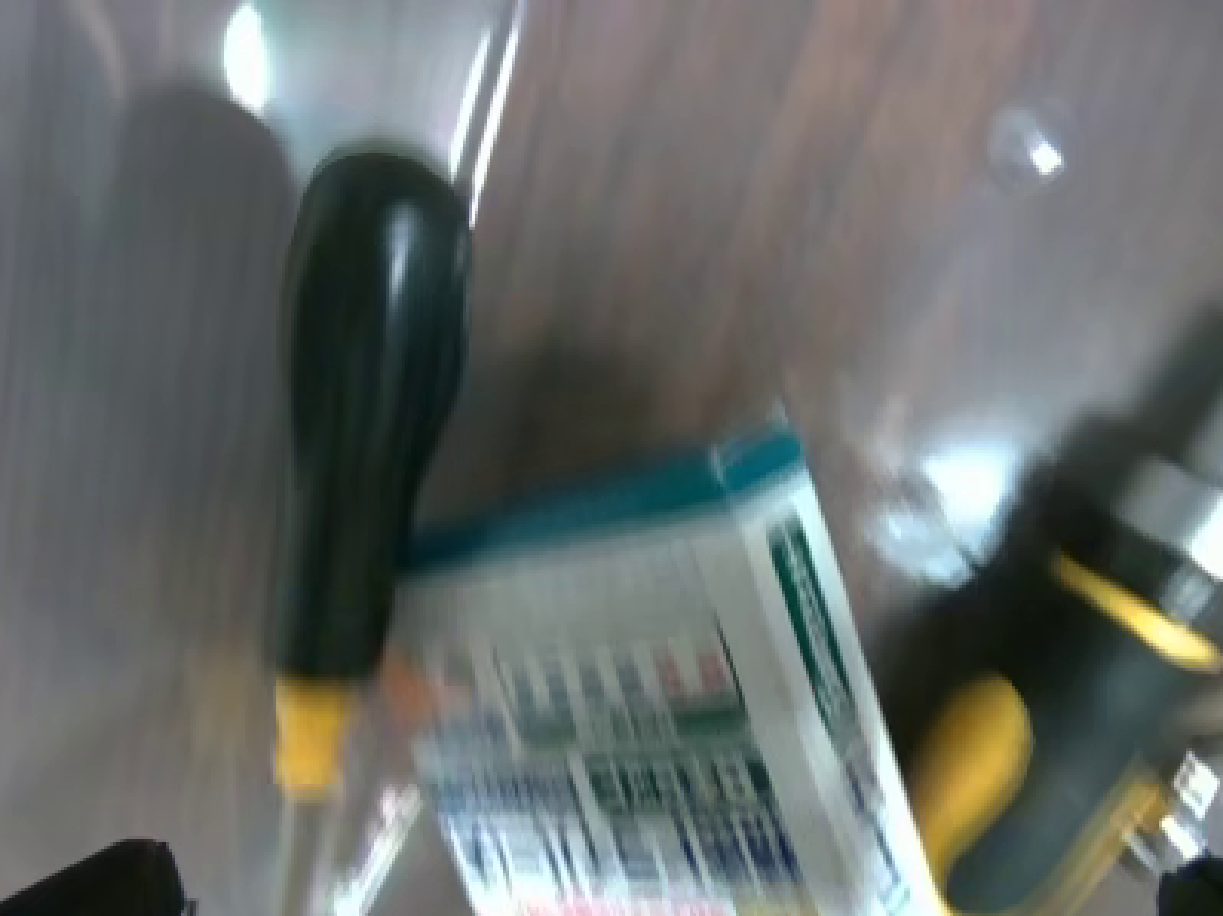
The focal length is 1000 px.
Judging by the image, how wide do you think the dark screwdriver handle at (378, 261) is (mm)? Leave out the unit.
19
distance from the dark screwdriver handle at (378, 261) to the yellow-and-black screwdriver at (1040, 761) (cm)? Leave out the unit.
11.2
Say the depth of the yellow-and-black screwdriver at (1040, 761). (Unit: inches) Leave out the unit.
5.6
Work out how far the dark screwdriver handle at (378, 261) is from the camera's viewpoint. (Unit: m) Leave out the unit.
0.121
